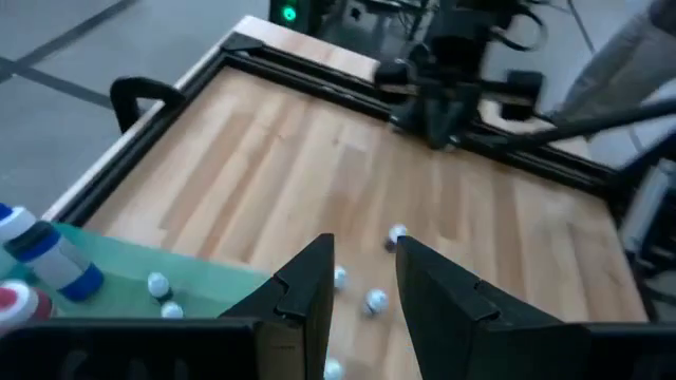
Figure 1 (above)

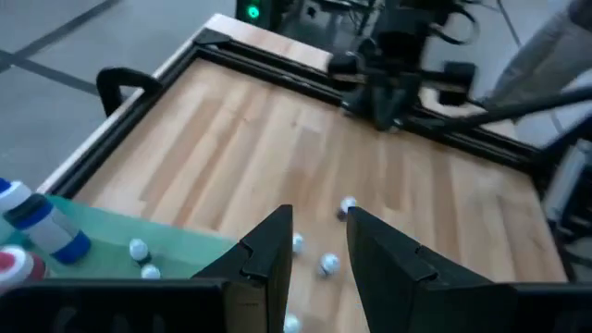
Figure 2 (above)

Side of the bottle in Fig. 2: left.
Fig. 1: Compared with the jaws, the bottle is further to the left in the image.
